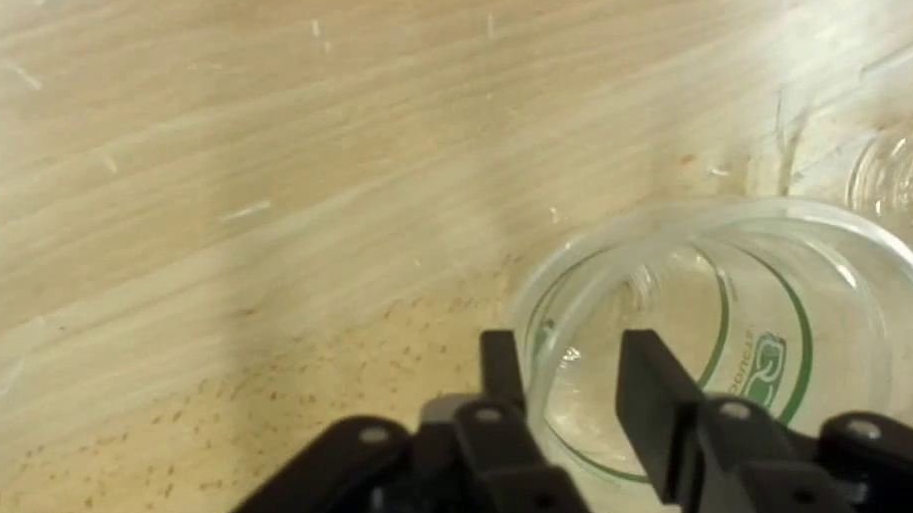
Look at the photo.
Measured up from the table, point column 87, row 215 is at 0.0 cm.
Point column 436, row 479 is 15.1 cm above the table.
